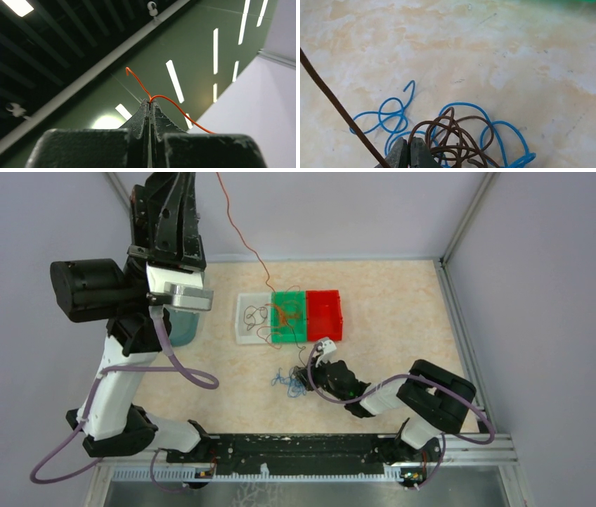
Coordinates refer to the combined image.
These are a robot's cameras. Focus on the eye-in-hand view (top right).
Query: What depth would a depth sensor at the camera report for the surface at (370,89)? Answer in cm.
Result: 24.8
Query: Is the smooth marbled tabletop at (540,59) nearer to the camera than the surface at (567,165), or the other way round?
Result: surface at (567,165)
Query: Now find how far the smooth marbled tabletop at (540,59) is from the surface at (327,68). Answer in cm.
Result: 21.5
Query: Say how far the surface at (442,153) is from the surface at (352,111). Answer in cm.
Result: 10.7
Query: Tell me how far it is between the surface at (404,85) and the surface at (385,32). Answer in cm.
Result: 6.7
